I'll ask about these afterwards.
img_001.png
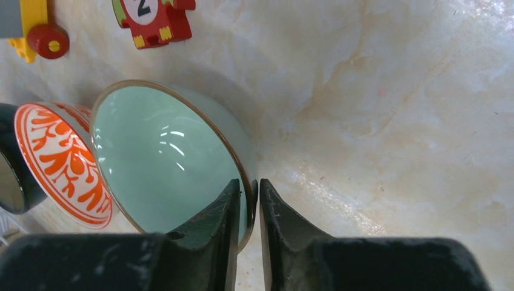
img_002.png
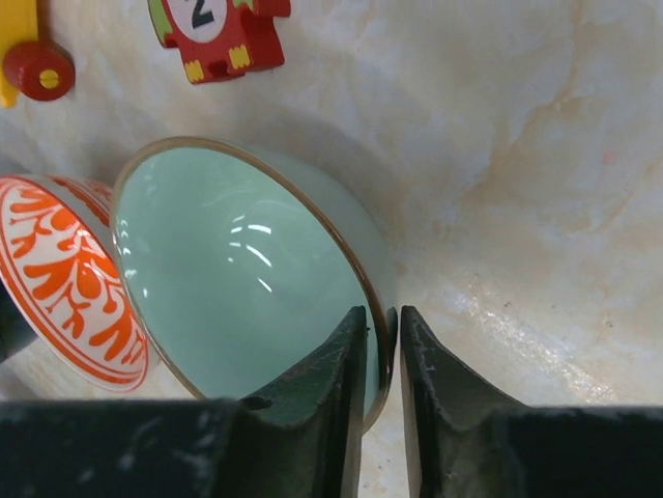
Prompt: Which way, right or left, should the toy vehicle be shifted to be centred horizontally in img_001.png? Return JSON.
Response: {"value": "right"}

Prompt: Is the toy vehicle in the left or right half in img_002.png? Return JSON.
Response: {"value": "left"}

